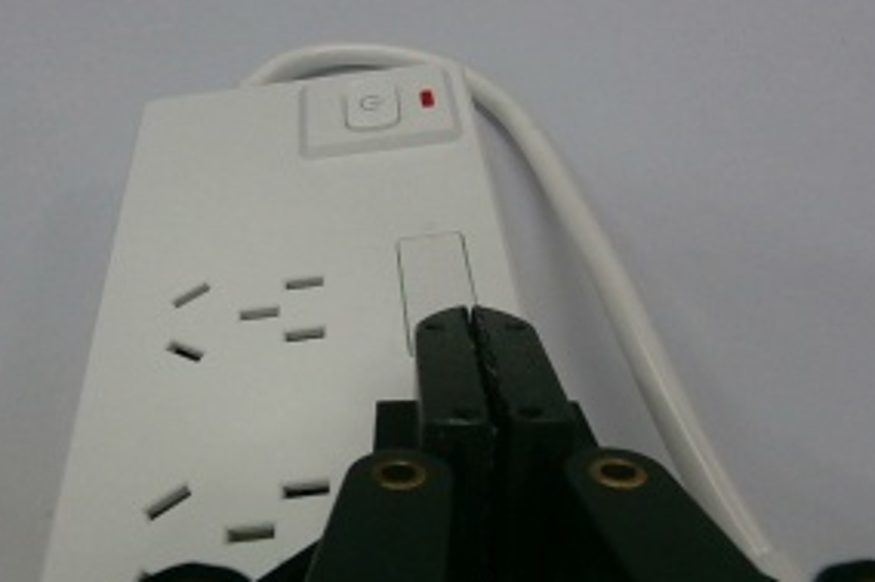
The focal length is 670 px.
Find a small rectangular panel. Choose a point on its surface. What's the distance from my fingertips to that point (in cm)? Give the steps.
Where the fingertips would meet: pixel (464, 362), depth ≈ 11.2 cm
Small rectangular panel: pixel (432, 272), depth ≈ 13.2 cm
Forward = object depth - fingertip depth = 13.2 - 11.2 = 2.0 cm
Right of the fingertips ≈ -0.5 cm
Down from the fingertips ≈ -1.6 cm
Total distance = sqrt(forward^2 + right^2 + down^2) = sqrt(2.0^2 + (-0.5)^2 + (-1.6)^2) = 2.6 cm
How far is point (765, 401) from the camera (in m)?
0.138
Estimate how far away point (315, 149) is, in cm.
15.5
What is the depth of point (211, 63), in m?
0.226
